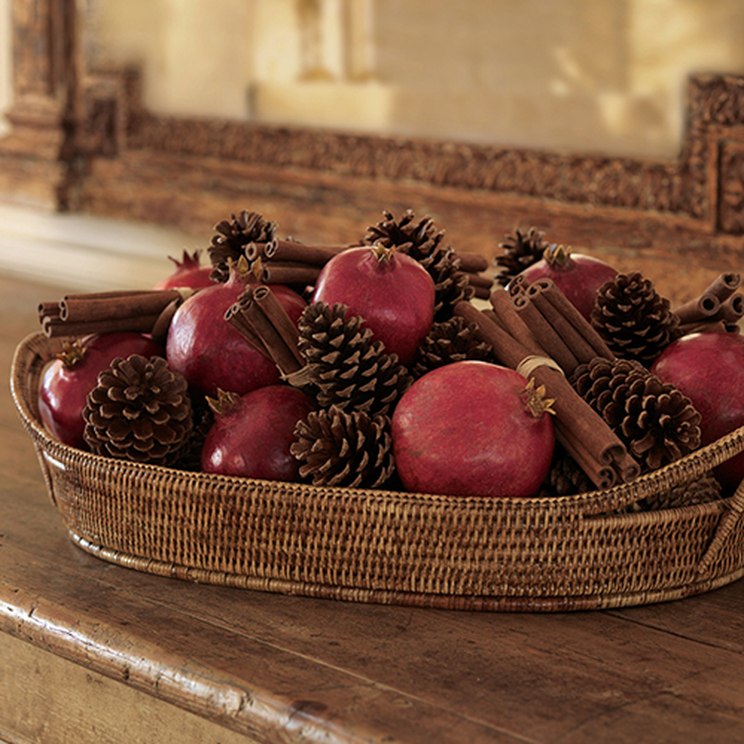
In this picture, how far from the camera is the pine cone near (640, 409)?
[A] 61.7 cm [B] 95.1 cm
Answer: B
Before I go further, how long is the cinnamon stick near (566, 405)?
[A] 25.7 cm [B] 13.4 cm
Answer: B
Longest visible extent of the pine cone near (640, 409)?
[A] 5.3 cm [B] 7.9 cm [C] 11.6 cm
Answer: B
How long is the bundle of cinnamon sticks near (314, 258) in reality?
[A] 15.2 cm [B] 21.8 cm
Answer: A
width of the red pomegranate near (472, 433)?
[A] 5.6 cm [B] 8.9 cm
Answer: B
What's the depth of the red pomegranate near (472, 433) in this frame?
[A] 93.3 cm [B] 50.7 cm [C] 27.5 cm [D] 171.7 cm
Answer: A
